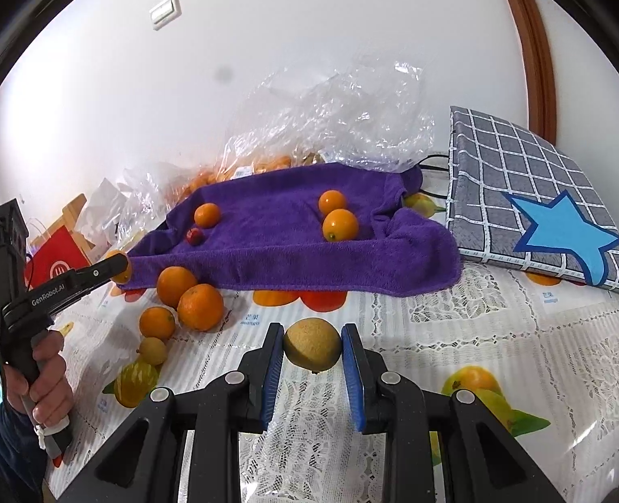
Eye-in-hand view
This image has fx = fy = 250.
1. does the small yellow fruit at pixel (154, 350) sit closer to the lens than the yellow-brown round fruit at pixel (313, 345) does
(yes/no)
no
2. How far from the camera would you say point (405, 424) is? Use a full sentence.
Along the camera's viewing axis, point (405, 424) is 5.0 cm out.
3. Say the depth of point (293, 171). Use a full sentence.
The picture puts point (293, 171) at a depth of 36.5 cm.
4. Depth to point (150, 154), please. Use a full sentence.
By my estimate, point (150, 154) is 58.8 cm from the camera.
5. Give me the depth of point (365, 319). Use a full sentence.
From where the picture was taken, point (365, 319) is about 17.0 cm away.
